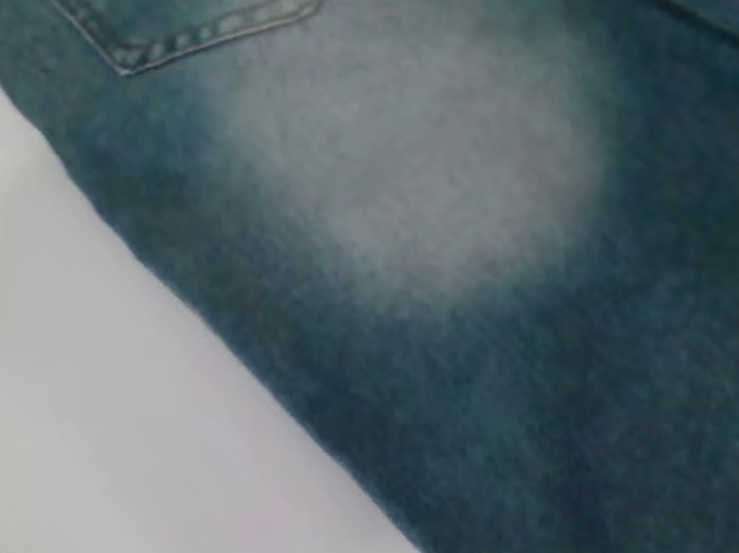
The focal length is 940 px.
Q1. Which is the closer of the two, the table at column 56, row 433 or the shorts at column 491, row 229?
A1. shorts

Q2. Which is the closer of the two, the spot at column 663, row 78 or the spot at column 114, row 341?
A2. spot at column 663, row 78

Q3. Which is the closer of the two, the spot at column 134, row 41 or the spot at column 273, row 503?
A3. spot at column 273, row 503

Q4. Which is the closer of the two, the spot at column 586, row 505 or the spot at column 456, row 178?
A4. spot at column 586, row 505

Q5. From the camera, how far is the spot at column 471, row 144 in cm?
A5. 22

